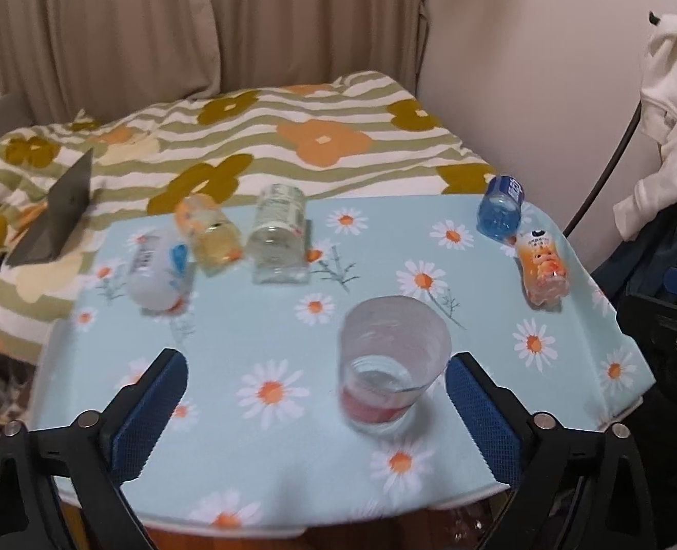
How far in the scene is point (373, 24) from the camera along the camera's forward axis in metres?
1.197

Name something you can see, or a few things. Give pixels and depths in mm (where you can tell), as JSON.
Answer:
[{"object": "cup", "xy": [394, 360]}, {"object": "desk", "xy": [238, 339], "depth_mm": 299}]

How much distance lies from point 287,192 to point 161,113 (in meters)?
1.165

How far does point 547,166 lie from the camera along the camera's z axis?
73.7cm

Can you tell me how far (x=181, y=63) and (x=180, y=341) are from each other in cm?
136.9

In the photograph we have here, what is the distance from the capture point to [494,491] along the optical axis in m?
0.200

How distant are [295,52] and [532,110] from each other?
1.089 meters

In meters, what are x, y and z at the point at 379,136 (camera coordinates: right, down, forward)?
(0.134, -0.439, 0.937)

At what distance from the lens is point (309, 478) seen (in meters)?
0.219

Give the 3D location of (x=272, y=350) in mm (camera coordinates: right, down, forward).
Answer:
(-63, 73, 294)

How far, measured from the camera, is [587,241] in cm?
64.8

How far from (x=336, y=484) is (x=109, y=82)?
1.771 meters

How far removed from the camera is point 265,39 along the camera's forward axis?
3.730 feet

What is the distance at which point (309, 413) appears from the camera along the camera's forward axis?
257mm

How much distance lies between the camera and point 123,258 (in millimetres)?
354

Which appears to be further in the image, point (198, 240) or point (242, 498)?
point (198, 240)

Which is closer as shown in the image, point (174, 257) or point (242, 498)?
point (242, 498)

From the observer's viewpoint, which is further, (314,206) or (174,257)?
(314,206)
